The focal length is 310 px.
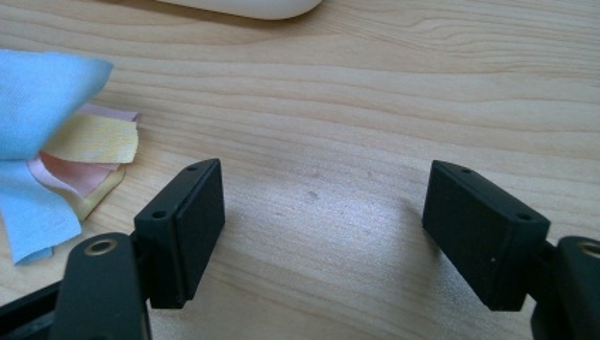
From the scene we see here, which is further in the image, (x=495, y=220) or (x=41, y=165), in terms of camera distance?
(x=41, y=165)

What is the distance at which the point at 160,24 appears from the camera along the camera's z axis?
0.498 feet

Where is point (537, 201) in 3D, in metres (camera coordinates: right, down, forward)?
(0.083, 0.011, 0.107)

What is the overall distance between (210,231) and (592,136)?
0.147 metres

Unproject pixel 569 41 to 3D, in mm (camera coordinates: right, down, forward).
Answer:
(130, -61, 147)

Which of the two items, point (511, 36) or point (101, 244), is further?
point (511, 36)

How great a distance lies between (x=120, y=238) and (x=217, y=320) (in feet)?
0.136

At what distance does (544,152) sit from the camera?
0.383 ft

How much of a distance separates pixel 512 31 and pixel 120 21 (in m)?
0.195

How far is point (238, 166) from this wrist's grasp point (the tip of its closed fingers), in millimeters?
32

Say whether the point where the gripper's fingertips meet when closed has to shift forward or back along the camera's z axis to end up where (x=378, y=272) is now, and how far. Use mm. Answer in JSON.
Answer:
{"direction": "back", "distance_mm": 17}

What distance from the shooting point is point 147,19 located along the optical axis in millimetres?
154

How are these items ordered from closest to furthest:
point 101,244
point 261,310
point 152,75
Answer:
point 101,244 → point 261,310 → point 152,75

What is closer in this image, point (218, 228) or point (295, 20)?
point (218, 228)

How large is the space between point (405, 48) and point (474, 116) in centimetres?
4.6

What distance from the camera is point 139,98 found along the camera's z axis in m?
0.129

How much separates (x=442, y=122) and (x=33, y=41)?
19.1 centimetres

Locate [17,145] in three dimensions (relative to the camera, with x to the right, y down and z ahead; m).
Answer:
(-0.081, -0.007, 0.088)

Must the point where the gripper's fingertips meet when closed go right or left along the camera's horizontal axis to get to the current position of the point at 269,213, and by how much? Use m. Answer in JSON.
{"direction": "left", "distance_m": 0.019}

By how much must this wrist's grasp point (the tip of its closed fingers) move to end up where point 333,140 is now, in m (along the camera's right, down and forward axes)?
(0.004, -0.018, 0.006)

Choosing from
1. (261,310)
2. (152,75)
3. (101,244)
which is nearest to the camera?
(101,244)

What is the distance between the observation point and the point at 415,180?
111 mm

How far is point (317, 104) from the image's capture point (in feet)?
0.418

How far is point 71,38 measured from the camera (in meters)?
0.147

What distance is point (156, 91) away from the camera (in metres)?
0.131

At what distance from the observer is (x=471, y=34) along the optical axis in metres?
0.149

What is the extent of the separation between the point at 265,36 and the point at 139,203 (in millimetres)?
95
